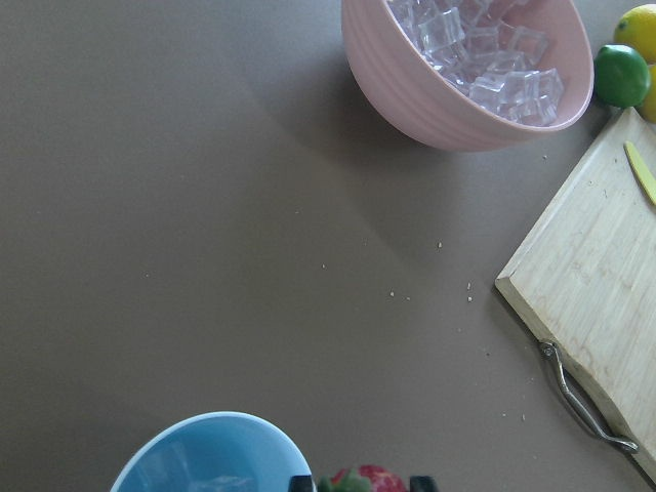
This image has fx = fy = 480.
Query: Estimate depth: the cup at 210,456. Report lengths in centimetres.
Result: I'd say 22.7cm.
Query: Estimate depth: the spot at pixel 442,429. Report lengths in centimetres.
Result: I'd say 31.4cm.
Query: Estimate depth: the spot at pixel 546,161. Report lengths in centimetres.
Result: I'd say 45.7cm.
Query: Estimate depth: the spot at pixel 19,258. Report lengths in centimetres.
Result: I'd say 23.3cm.
